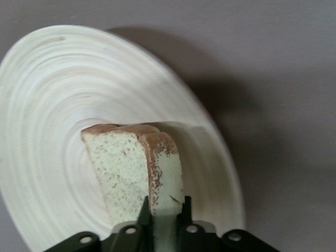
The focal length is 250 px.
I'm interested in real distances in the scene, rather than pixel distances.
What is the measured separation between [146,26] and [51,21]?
12.4 cm

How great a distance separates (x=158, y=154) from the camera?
0.453ft

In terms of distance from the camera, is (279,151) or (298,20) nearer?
(298,20)

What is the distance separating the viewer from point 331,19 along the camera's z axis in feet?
0.486

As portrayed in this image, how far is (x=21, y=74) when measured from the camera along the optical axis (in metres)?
0.257

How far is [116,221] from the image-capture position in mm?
216

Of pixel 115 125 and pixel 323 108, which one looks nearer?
pixel 323 108

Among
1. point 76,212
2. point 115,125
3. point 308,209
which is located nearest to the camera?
point 308,209

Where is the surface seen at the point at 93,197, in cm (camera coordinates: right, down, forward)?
(-8.1, 7.9, 28.8)

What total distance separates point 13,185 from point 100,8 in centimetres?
23.7

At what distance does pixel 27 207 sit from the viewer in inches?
12.83

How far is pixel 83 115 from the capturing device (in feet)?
0.843

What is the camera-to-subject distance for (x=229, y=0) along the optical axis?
0.578 ft

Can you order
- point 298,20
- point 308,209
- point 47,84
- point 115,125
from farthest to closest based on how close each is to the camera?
point 47,84
point 115,125
point 308,209
point 298,20

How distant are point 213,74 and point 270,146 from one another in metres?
0.071

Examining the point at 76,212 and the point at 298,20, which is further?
the point at 76,212

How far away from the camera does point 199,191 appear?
206mm

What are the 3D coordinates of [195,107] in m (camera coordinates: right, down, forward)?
(0.020, -0.013, 0.175)

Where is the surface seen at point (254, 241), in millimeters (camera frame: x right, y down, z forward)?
(37, 49, 106)

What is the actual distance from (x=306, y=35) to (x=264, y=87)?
0.142 feet

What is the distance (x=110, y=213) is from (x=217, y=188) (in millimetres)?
93

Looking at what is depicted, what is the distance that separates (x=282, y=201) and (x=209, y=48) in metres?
0.132

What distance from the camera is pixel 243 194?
0.209m
